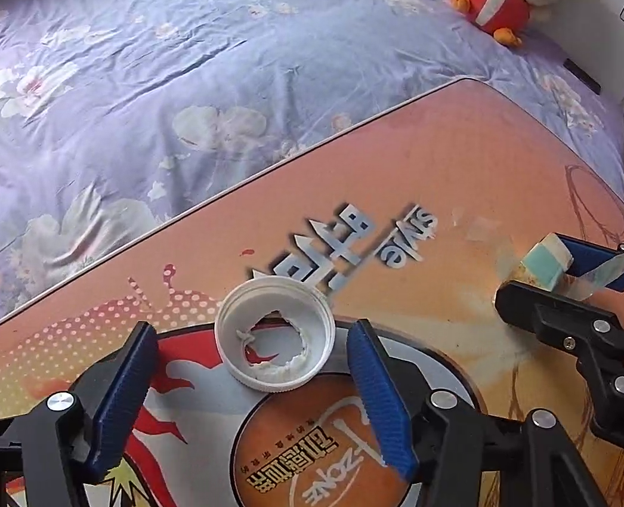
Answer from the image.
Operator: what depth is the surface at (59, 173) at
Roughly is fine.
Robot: approx. 17 in
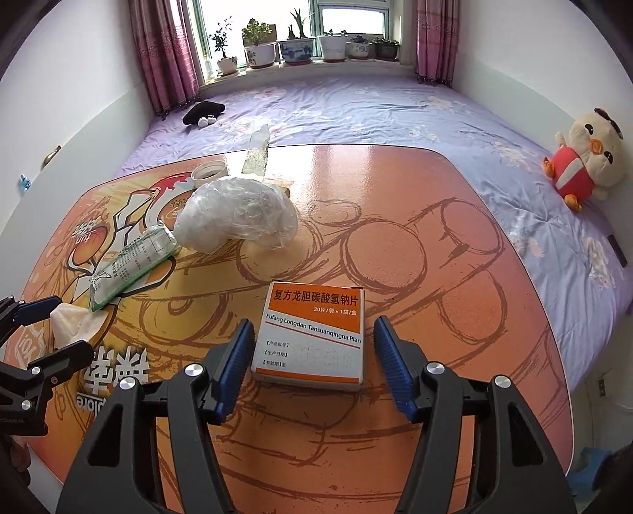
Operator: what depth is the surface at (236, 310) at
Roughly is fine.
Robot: approx. 5 in
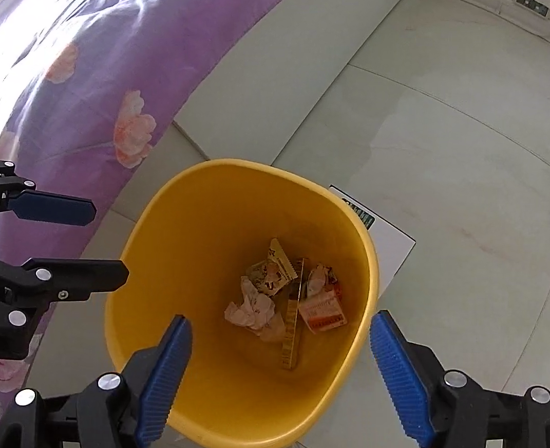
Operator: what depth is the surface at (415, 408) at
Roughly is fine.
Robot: approx. 3 in
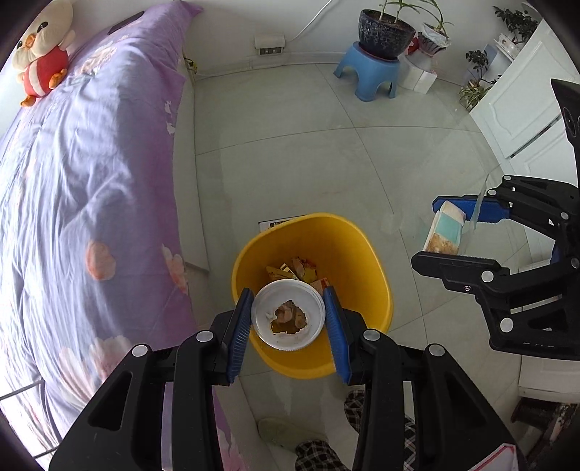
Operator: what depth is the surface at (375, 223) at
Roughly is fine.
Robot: approx. 28 in
